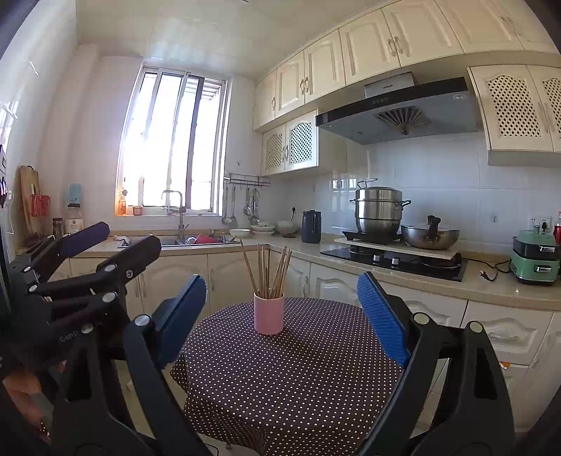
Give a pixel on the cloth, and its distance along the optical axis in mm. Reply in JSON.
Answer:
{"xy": [298, 379], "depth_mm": 341}

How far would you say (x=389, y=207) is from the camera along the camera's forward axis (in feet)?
3.33

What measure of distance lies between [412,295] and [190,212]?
1701 mm

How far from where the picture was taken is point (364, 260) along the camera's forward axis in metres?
0.99

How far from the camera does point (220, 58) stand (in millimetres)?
1520

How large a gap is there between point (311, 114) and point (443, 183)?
104.6 centimetres

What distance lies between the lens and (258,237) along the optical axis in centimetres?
175.0

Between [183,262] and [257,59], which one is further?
[257,59]

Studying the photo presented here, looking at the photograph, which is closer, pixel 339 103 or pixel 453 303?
pixel 453 303

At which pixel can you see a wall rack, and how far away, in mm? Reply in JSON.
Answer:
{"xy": [248, 180], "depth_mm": 1972}

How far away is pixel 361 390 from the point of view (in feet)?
0.95

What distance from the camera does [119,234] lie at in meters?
1.30

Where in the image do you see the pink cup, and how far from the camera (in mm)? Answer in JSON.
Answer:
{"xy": [268, 313], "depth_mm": 510}

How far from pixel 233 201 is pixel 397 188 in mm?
1352

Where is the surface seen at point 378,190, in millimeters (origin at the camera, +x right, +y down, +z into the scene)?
(506, -131, 1042)

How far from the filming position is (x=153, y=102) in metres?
1.47

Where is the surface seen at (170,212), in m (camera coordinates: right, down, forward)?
(-0.898, -0.034, 1.599)

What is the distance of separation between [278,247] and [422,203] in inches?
38.01

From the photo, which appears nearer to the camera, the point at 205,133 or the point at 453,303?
the point at 453,303

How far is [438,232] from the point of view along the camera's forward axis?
28.54 inches
